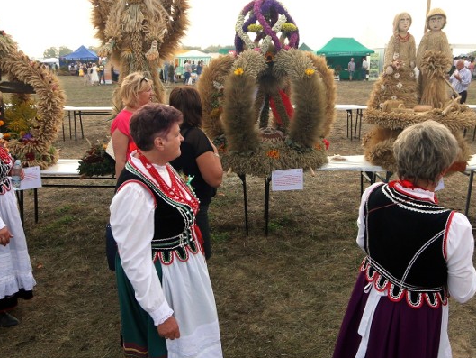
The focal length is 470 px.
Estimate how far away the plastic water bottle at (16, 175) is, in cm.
343.6
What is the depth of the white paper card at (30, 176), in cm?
468.8
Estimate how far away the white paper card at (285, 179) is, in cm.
465.2
